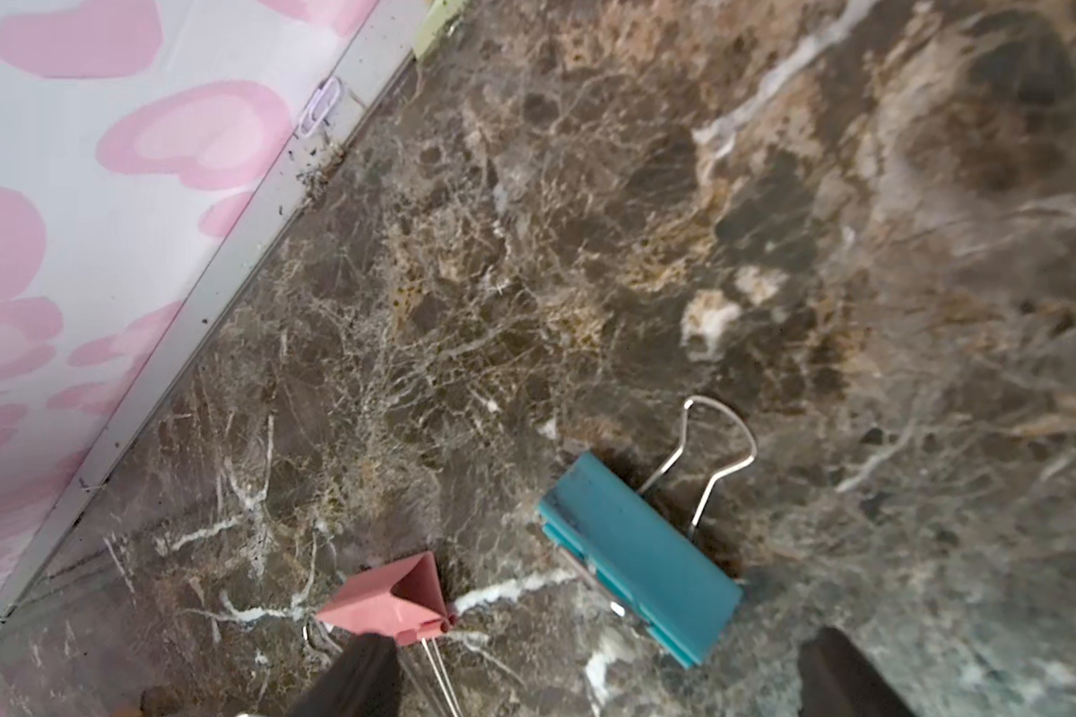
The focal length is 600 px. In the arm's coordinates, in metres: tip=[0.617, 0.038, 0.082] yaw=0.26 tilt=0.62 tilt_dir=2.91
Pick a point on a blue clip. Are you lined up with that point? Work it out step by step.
Blue clip: pixel (639, 563)
Where the gripper would land, going straight down: (729, 503)
Offset right in the image: about -0.017 m
Offset up in the image: about -0.012 m
Image right, in the arm's axes = (cos(yaw), sin(yaw)) = (cos(0.26), sin(0.26)) = (0.966, 0.257)
Image up, in the arm's axes = (-sin(yaw), cos(yaw)) = (-0.257, 0.966)
Move = offset right * image right + offset up * image up = -0.017 * (0.966, 0.257) + (-0.012) * (-0.257, 0.966) = (-0.013, -0.016) m
Goal = tip + move = (0.617, 0.038) + (-0.013, -0.016) = (0.604, 0.022) m
Length of the move = sqrt((-0.013)^2 + (-0.016)^2) = 0.021 m
Lined up (within 0.02 m)? 0.021 >= 0.02, so no
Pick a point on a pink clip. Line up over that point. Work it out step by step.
Pink clip: pixel (389, 600)
Where the gripper would land, going straight down: (729, 503)
Offset right in the image: about -0.106 m
Offset up in the image: about -0.052 m
Image right, in the arm's axes = (cos(yaw), sin(yaw)) = (cos(0.26), sin(0.26)) = (0.966, 0.257)
Image up, in the arm's axes = (-sin(yaw), cos(yaw)) = (-0.257, 0.966)
Move = offset right * image right + offset up * image up = -0.106 * (0.966, 0.257) + (-0.052) * (-0.257, 0.966) = (-0.089, -0.077) m
Goal = tip + move = (0.617, 0.038) + (-0.089, -0.077) = (0.528, -0.039) m
Length of the move = sqrt((-0.089)^2 + (-0.077)^2) = 0.118 m
Lined up already (within 0.02 m)? 0.118 >= 0.02, so no
